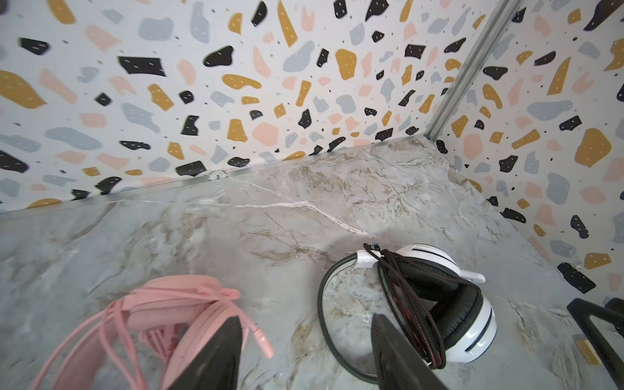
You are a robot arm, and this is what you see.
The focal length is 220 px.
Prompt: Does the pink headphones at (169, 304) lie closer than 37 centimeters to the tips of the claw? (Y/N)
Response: Y.

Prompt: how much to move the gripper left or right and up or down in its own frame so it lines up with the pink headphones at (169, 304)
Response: 14.8 centimeters to the left; 10.9 centimeters down.

